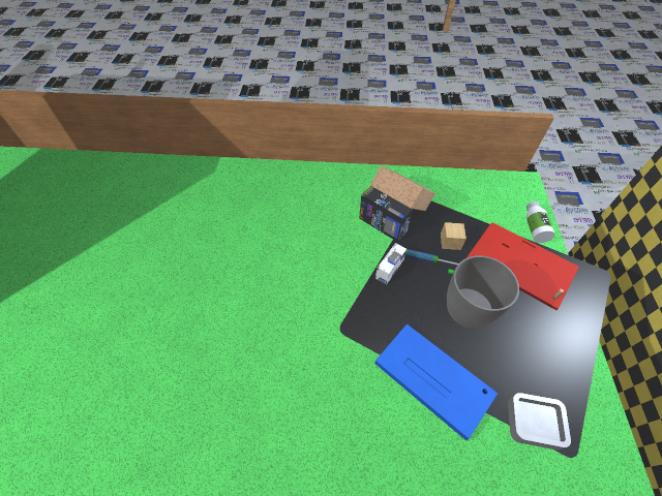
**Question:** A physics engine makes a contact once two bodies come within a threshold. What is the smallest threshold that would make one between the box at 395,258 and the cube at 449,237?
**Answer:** 9.8 cm

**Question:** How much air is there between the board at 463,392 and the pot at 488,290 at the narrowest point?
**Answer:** 7.3 cm

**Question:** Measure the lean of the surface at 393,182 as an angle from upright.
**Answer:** 44 deg

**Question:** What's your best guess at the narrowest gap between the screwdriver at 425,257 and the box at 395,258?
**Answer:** 1.0 cm

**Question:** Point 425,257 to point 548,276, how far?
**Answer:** 26.7 cm

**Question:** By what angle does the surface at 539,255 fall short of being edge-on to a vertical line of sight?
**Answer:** 89 deg

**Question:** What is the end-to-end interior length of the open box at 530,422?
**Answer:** 7.1 cm

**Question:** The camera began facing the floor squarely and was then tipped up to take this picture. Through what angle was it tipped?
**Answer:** 36 deg

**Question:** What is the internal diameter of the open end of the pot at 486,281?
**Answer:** 11.3 cm

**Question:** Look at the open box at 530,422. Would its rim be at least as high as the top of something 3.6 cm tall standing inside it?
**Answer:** No

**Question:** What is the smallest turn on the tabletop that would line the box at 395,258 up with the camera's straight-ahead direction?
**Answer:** 34 deg

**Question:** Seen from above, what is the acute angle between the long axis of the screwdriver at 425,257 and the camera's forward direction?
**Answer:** 74 deg

